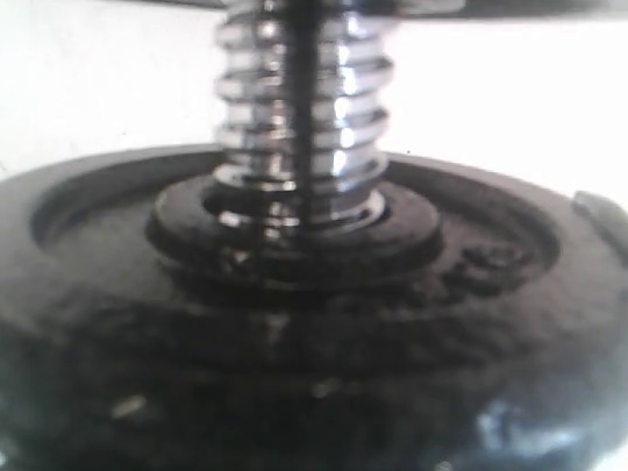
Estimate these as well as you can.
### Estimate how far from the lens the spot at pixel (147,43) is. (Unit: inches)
I'd say 5.9 in.

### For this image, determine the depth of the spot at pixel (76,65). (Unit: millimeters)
The spot at pixel (76,65) sits about 145 mm away.

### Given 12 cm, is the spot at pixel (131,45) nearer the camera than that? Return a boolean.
False

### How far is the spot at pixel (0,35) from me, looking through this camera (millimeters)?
Estimated at 138 mm.

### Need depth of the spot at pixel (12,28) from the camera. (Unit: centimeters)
The camera is 13.9 cm from the spot at pixel (12,28).

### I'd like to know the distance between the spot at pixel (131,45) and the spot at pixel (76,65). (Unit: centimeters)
It's about 1.5 cm.

